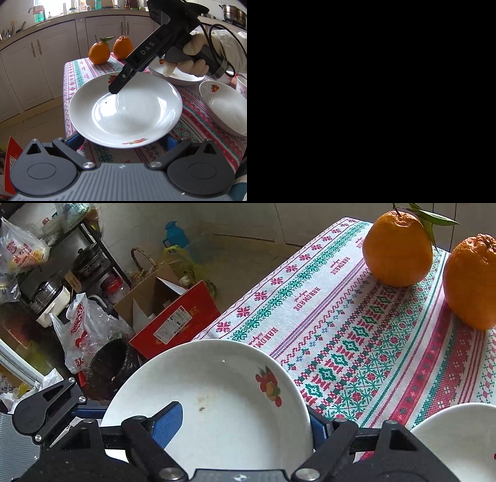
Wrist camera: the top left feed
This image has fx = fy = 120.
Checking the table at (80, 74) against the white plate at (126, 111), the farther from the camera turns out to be the table.
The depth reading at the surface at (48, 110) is 1046 mm.
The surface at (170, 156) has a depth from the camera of 68 mm.
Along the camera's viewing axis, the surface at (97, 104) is 198 mm out.
